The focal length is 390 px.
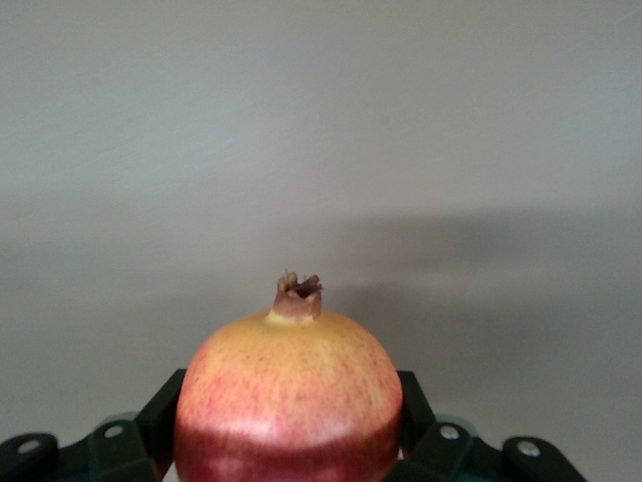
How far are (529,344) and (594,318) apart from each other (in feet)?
0.133

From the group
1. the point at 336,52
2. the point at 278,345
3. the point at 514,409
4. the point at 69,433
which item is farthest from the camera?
the point at 69,433

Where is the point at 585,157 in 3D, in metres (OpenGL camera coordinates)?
(0.148, 0.048, -0.217)

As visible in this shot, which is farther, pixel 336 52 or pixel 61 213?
pixel 61 213

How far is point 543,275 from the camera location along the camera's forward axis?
0.748 feet

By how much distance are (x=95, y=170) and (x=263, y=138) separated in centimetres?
10.8

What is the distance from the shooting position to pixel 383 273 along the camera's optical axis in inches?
9.26

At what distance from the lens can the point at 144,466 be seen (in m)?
0.089

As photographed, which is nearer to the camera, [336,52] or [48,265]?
[336,52]

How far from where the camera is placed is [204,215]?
239mm

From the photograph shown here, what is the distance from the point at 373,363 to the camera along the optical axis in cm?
12.1

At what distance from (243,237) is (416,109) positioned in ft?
0.416

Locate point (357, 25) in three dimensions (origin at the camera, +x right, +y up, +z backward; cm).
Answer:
(1.9, 12.2, -21.6)

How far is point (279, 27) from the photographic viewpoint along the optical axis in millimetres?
220

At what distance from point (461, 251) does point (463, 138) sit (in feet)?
0.215

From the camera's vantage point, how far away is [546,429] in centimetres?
24.1

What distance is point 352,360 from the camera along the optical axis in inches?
4.54

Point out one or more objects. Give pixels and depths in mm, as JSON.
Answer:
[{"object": "fruit", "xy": [290, 403], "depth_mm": 102}]
